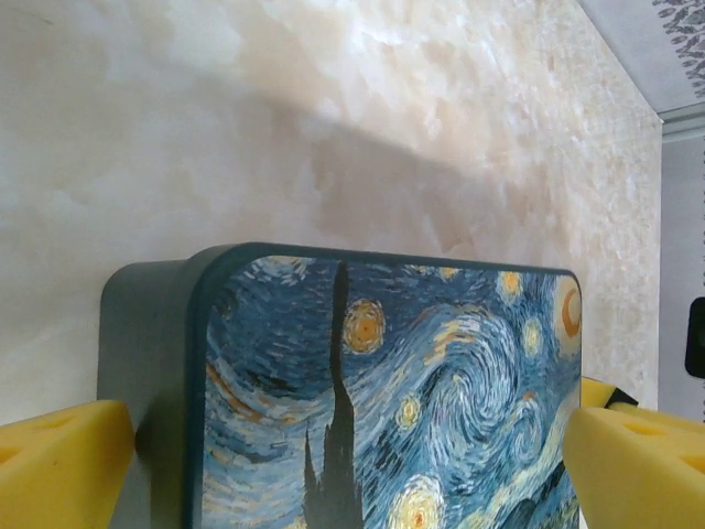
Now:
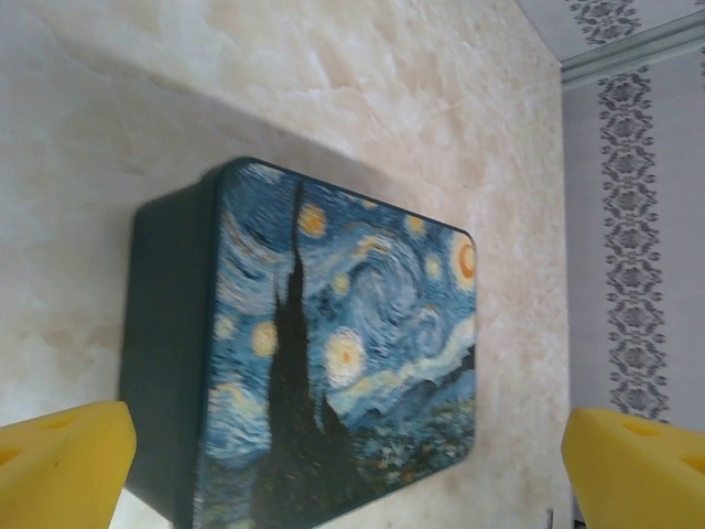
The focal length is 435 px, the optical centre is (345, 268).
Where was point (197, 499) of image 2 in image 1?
out of view
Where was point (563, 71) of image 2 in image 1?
[665, 124]
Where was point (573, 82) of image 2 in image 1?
[675, 135]
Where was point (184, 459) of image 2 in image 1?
out of view
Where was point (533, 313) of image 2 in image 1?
hidden
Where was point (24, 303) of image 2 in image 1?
out of view
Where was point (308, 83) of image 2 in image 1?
hidden
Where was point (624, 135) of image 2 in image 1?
out of view
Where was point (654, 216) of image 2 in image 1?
out of view
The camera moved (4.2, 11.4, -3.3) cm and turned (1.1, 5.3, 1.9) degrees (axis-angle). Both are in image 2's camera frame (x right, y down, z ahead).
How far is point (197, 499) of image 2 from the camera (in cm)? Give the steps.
Same point in image 1: out of view, so can't triangulate
Estimated depth ≈ 12.4 cm
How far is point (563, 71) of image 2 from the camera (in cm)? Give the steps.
Same point in image 1: (665, 124)
Lens distortion: small
Without the rotation = (665, 124) rotated by (-1.1, -5.3, -1.9) degrees = (601, 132)
Shift in y = 132 - 71 = 61 px
Pixels from centre = 132 - 268 = -136 px
Depth = (focal length · move down - pixels from centre · move ahead) / shift = (435 · 11.4 - (-136) · (-3.3)) / 61 = (4959 - 448.8) / 61 = 4510.2 / 61 = 73.9 cm
